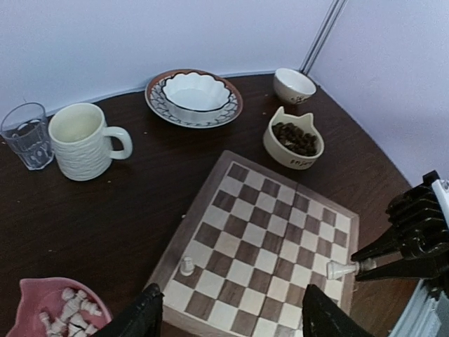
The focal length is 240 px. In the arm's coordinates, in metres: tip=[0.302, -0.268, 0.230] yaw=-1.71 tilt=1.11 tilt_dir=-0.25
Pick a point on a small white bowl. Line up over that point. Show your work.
Small white bowl: at (285, 157)
Going straight down, the gripper lands at: (196, 320)
Error right in the picture: about 0.147 m
Error up in the picture: about 0.290 m
Picture right, in the arm's axes = (cos(yaw), sin(yaw)) = (cos(-1.71), sin(-1.71)) = (-0.139, -0.990)
Picture up, in the arm's axes = (-sin(yaw), cos(yaw)) = (0.990, -0.139)
Move = error right * picture right + error up * picture up = 0.147 * (-0.139, -0.990) + 0.290 * (0.990, -0.139) = (0.267, -0.186) m
Target = tip + move = (0.302, -0.268) + (0.267, -0.186) = (0.569, -0.454) m
Length of the move = sqrt(0.267^2 + (-0.186)^2) = 0.325 m
Already lined up (within 0.02 m)? 0.325 >= 0.02, so no
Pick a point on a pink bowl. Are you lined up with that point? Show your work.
Pink bowl: at (41, 293)
Going straight down, the gripper lands at: (196, 320)
Error right in the picture: about -0.200 m
Error up in the picture: about -0.006 m (as if seen from straight overhead; perspective puts the point's pixel above the landing spot)
Picture right, in the arm's axes = (cos(yaw), sin(yaw)) = (cos(-1.71), sin(-1.71)) = (-0.139, -0.990)
Picture up, in the arm's axes = (-sin(yaw), cos(yaw)) = (0.990, -0.139)
Move = error right * picture right + error up * picture up = -0.200 * (-0.139, -0.990) + (-0.006) * (0.990, -0.139) = (0.022, 0.199) m
Target = tip + move = (0.302, -0.268) + (0.022, 0.199) = (0.324, -0.069) m
Length of the move = sqrt(0.022^2 + 0.199^2) = 0.200 m
Lined up (within 0.02 m)? 0.200 >= 0.02, so no
